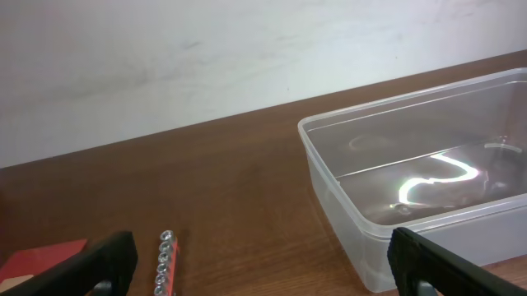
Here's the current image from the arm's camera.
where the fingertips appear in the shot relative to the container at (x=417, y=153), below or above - below
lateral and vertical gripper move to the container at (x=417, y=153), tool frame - right 0.22 m; down 0.10 m
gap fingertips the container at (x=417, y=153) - 0.35 m
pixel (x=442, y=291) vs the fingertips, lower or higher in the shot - lower
